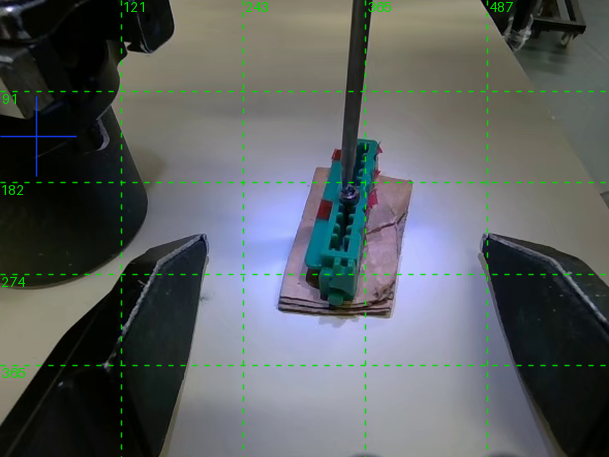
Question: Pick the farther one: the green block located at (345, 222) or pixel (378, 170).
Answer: pixel (378, 170)

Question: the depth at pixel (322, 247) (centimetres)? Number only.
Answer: 9.2

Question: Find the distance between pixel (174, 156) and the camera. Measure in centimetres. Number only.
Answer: 13.8

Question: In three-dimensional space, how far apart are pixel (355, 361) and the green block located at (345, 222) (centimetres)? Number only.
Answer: 3.1

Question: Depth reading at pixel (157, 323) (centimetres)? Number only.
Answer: 7.2

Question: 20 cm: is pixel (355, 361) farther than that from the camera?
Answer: No.

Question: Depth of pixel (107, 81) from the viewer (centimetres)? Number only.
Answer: 8.3

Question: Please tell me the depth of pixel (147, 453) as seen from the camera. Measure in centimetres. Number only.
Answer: 6.7

